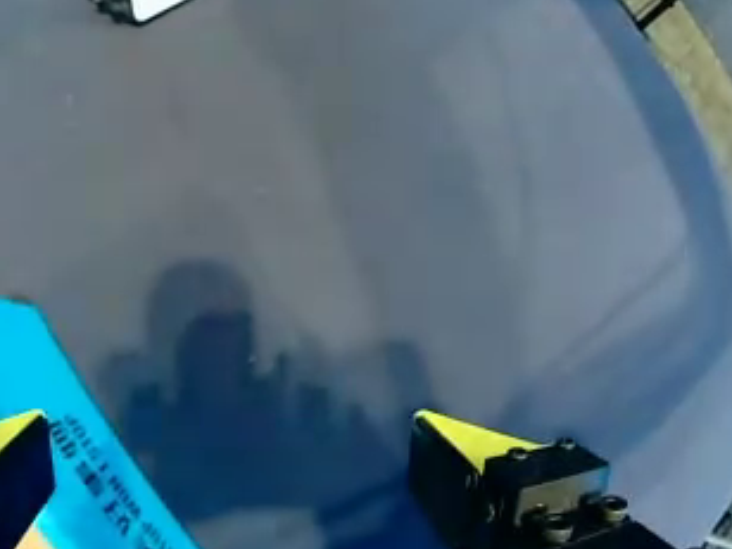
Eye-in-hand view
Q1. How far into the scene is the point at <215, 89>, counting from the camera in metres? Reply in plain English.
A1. Looks like 0.328 m.

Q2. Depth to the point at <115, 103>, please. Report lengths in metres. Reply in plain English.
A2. Looks like 0.307 m.

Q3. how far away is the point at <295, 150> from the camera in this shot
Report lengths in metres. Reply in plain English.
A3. I'd say 0.338 m.

